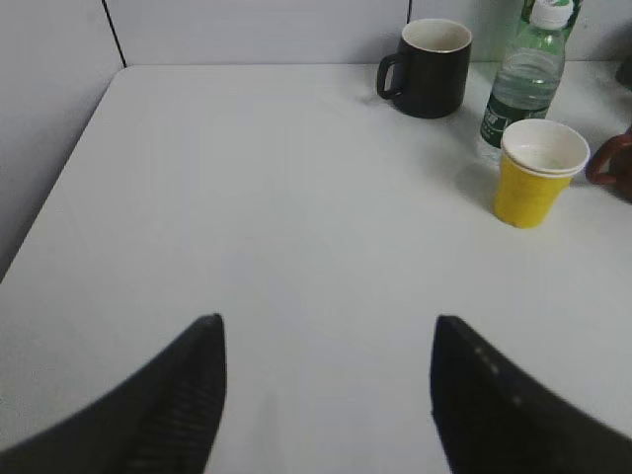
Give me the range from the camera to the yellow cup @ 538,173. 41.0 cm
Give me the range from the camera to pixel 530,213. 44.9 cm
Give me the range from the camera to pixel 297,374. 36.0 cm
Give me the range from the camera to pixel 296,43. 65.9 cm
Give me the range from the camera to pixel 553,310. 39.8 cm
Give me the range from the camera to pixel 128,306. 40.3 cm
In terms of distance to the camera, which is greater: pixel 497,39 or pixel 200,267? pixel 497,39
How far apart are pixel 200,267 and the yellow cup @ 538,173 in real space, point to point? 30.1 cm
